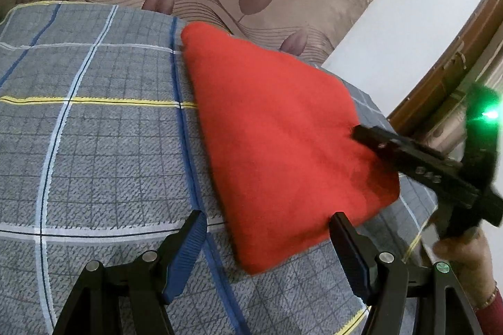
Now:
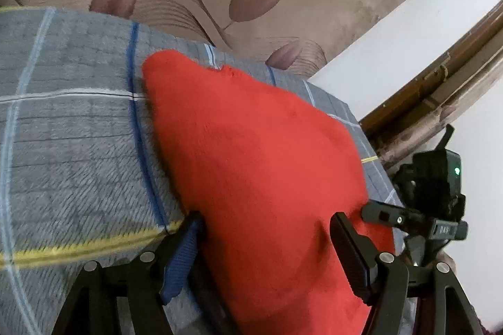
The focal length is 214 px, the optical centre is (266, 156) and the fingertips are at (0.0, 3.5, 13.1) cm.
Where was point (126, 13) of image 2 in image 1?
[168, 11]
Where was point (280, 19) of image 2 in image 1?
[281, 11]
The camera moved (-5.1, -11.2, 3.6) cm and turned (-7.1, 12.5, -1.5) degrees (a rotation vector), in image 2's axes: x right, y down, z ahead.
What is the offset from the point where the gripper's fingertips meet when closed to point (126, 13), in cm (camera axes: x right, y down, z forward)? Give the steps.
In image 1: (168, 11)
Lens distortion: too large to triangulate
Estimated depth ≈ 15.2 cm
Right of the camera ≈ -15.1 cm
Down from the camera ≈ -15.3 cm
From the fingertips = (right, down, depth) − fingertips = (-15.1, -15.3, 15.2) − (0.0, 3.5, 13.1) = (-15.1, -18.8, 2.1) cm
Between the fingers? no
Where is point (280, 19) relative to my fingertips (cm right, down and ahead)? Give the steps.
In image 1: (281, 11)
Lens distortion: too large to triangulate
Estimated depth ≈ 24.8 cm
Right of the camera ≈ 1.8 cm
Down from the camera ≈ -18.7 cm
From the fingertips = (right, down, depth) − fingertips = (1.8, -18.7, 24.8) − (0.0, 3.5, 13.1) = (1.8, -22.2, 11.7) cm
Between the fingers? no
